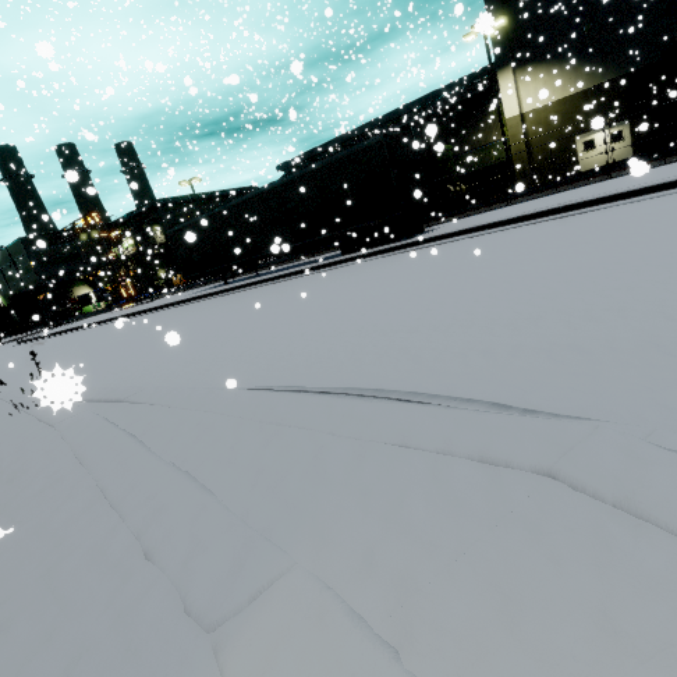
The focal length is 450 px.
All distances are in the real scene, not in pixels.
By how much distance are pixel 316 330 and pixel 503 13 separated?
3253 centimetres

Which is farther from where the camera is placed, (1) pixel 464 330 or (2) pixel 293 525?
(1) pixel 464 330

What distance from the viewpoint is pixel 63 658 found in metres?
1.33

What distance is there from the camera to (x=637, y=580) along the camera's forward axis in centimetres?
100

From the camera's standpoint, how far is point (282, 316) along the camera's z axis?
8.82 meters

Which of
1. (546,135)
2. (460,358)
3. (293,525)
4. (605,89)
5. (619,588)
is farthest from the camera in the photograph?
(546,135)

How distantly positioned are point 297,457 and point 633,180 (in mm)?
13983

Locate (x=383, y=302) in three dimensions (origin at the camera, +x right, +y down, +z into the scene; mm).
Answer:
(716, -542, 6937)

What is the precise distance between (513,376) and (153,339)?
1074cm

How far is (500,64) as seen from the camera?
29716mm

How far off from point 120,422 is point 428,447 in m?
2.92

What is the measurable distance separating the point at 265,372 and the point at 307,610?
12.6ft

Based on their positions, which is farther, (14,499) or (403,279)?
(403,279)

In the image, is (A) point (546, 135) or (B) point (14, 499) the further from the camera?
(A) point (546, 135)

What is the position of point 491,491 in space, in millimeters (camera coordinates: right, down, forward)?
(513, 513, 1459)

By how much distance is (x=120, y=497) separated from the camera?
2.26 meters

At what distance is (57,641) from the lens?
1409 millimetres

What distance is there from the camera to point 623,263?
4812 millimetres

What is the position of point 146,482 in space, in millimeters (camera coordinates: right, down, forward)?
(-990, 753, 2337)

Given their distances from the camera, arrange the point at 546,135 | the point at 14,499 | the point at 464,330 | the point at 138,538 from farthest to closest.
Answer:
the point at 546,135
the point at 464,330
the point at 14,499
the point at 138,538

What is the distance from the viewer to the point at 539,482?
4.64 ft

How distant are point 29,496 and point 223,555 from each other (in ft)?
6.03

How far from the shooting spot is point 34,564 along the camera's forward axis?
1922mm
